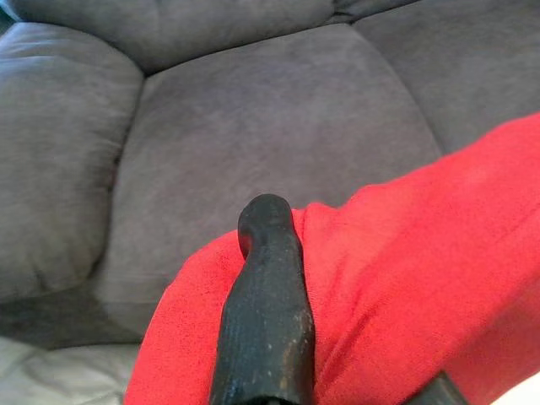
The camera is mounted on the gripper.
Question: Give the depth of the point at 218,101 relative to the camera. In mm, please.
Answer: approx. 582 millimeters

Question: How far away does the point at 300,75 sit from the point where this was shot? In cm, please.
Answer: approx. 58.4 centimeters

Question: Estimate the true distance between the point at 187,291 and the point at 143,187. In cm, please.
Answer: approx. 44.1 centimeters

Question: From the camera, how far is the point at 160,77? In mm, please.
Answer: approx. 727 millimeters

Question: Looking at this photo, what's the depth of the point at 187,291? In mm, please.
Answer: approx. 92 millimeters

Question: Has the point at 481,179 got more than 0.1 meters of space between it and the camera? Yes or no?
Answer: no

